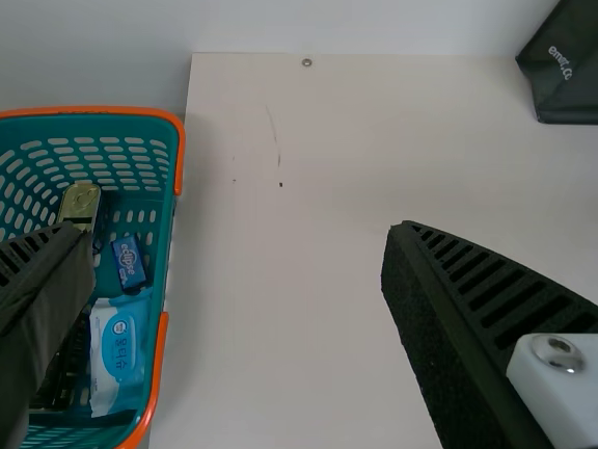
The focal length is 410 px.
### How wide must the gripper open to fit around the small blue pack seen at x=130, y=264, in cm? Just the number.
3.6

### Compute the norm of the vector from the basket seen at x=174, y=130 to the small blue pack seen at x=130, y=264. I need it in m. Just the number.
0.218

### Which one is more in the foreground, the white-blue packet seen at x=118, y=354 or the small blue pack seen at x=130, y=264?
white-blue packet

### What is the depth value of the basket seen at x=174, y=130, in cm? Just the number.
46.6

